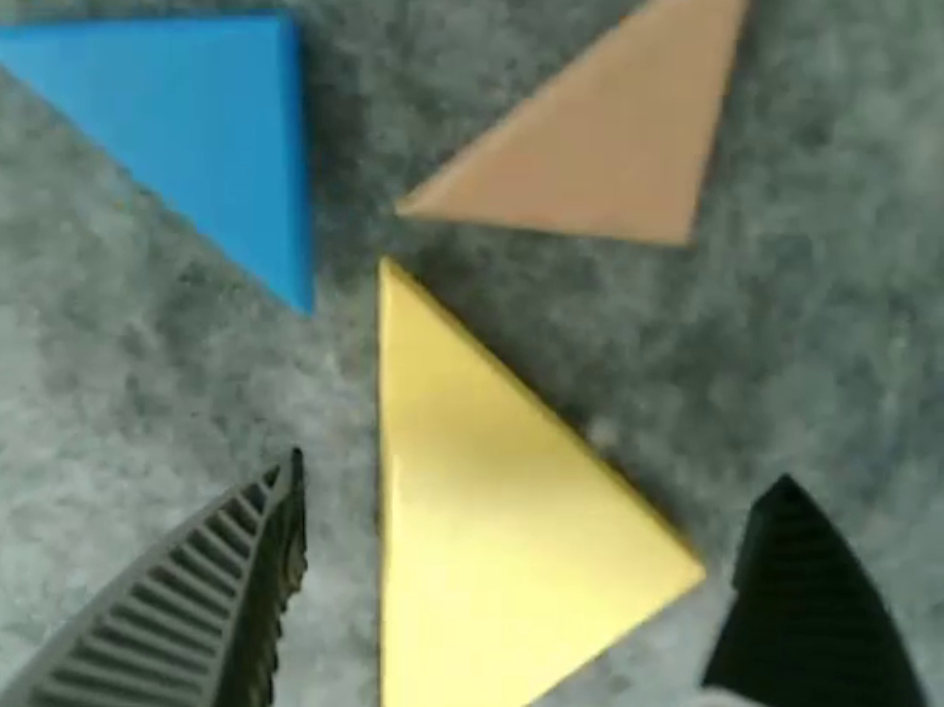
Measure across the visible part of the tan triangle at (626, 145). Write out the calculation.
True size ≈ 3.0 cm
Edges: (564, 70), (692, 226)
Apparent size = √((692 - 564)² + (226 - 70)²) = 202 px
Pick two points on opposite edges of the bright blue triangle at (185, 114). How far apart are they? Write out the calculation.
True size ≈ 2.9 cm
Edges: (133, 177), (269, 13)
Apparent size = √((269 - 133)² + (177 - 13)²) = 213 px
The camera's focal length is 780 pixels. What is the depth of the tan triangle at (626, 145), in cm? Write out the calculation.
Distance from the camera = focal length · true size / apparent size = 780 · 3.0 / 202 = 11.6 cm
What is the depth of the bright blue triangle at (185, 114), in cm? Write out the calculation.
Distance from the camera = focal length · true size / apparent size = 780 · 2.9 / 213 = 10.6 cm
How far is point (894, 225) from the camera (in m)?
0.121
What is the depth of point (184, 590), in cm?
9.6
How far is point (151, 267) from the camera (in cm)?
12.3
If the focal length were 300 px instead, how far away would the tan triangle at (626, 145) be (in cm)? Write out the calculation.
Distance from the camera = focal length · true size / apparent size = 300 · 3.0 / 202 = 4.5 cm
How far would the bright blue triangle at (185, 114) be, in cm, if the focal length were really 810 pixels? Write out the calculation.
Distance from the camera = focal length · true size / apparent size = 810 · 2.9 / 213 = 11.0 cm
